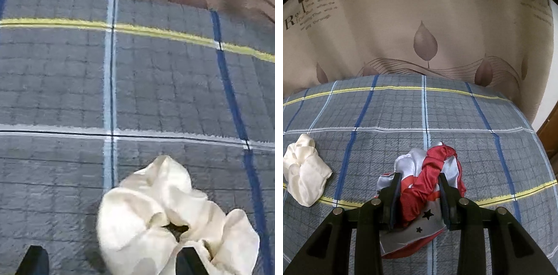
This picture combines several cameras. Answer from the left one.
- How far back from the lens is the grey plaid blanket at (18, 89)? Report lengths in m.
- about 0.209 m
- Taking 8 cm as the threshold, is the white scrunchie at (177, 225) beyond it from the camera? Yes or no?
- yes
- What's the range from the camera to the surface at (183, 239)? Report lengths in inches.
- about 5.9 in
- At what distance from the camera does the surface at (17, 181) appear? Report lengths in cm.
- about 17.3 cm
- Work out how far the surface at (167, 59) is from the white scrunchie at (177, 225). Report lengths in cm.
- about 15.0 cm
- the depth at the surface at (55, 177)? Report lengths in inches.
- about 7.1 in
